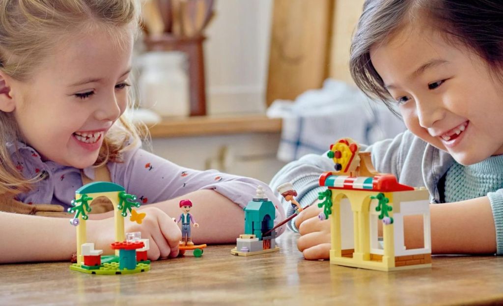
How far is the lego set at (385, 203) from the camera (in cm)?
97.6
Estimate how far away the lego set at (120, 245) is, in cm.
100.5
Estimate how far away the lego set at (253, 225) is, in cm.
107.5
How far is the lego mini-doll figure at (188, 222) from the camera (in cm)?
108.7
